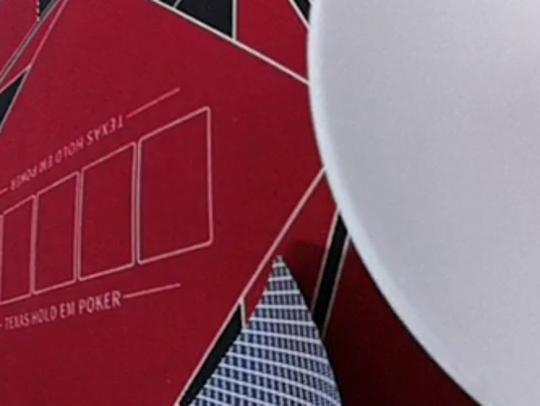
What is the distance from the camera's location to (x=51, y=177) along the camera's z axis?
0.234 meters

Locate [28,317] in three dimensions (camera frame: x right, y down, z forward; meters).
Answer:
(-0.108, 0.047, 0.225)

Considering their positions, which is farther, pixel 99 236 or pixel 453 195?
pixel 99 236

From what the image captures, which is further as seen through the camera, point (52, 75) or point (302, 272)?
point (52, 75)

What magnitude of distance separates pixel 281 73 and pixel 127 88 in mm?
77

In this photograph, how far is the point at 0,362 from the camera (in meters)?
0.238

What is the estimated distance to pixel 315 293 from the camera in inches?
5.43

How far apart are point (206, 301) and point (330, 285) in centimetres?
4.3

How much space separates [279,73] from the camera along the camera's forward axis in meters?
0.162

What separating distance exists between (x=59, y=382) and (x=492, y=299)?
0.192 meters

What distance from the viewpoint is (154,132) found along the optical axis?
0.632 feet

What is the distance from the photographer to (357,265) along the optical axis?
0.132 m

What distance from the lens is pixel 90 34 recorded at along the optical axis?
0.242 meters

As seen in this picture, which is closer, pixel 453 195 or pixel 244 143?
pixel 453 195

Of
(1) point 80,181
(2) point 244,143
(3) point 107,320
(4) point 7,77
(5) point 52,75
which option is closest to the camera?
(2) point 244,143

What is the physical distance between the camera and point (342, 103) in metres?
0.067

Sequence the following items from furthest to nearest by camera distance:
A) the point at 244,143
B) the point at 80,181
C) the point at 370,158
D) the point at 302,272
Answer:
the point at 80,181 > the point at 244,143 > the point at 302,272 > the point at 370,158

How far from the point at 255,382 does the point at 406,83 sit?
93 millimetres

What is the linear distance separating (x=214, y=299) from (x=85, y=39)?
0.152 meters

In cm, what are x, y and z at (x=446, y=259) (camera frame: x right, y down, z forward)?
(1.9, 0.6, 5.8)

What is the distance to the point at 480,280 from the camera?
0.057 meters

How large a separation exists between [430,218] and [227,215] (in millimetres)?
105

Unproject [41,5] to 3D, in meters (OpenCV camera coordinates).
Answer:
(-0.133, -0.115, 0.291)
